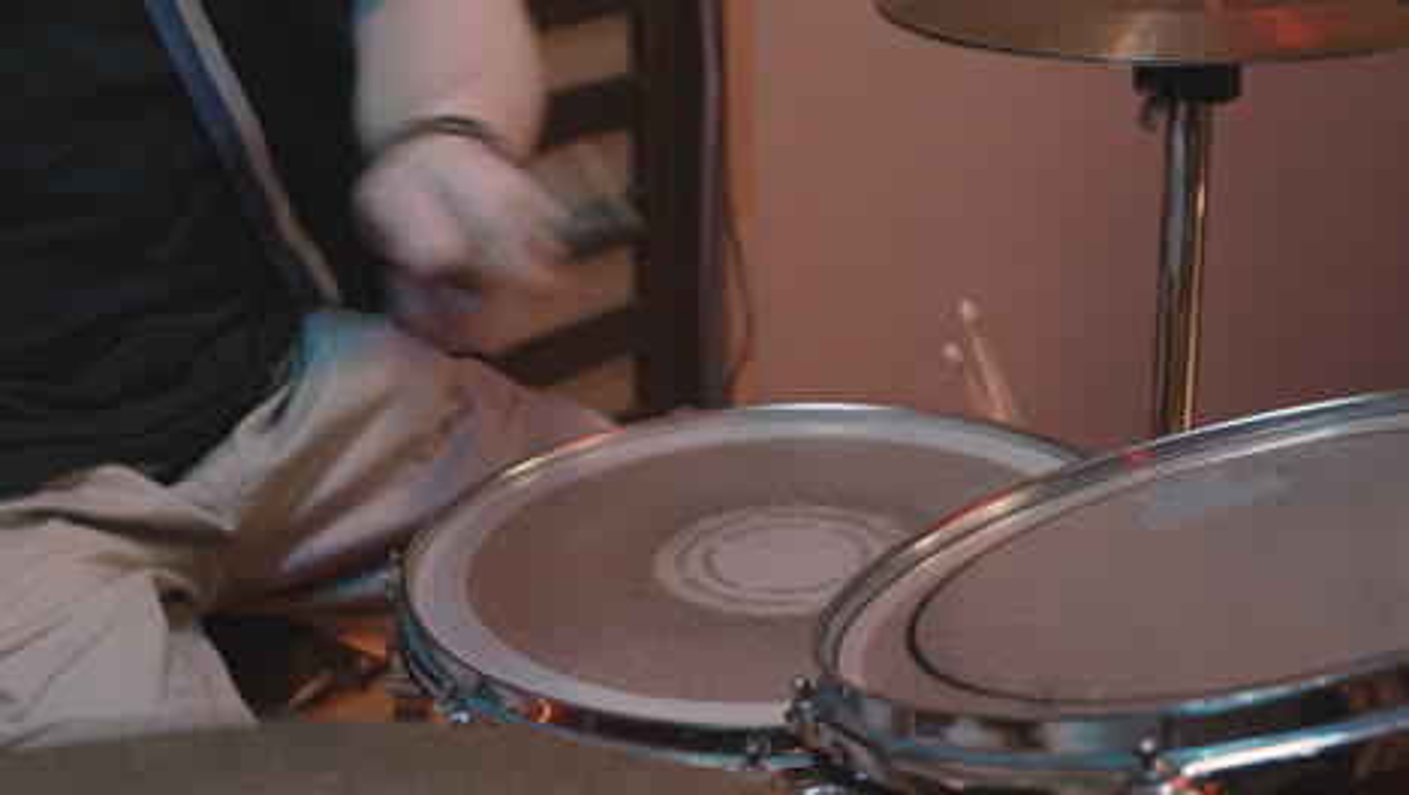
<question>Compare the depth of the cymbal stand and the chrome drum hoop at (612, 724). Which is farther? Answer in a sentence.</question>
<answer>My answer is the cymbal stand.</answer>
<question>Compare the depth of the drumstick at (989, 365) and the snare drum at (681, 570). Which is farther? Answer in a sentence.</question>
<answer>My answer is the drumstick.</answer>
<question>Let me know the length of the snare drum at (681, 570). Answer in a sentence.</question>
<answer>I'd say 0.34 m.</answer>
